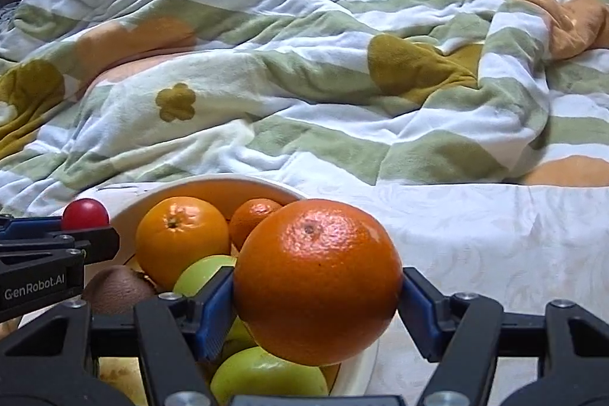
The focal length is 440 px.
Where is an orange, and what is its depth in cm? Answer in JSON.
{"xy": [317, 276], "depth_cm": 11.3}
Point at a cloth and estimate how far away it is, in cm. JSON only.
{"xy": [331, 45], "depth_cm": 64.7}
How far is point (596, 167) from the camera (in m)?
0.444
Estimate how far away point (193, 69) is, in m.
0.654
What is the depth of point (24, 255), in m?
0.142
